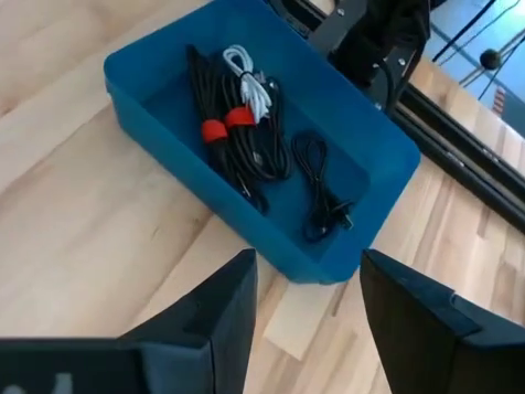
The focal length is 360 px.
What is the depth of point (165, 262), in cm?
29.8
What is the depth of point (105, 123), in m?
0.322
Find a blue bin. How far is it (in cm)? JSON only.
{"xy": [371, 145], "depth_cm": 40.2}
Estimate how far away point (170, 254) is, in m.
0.302
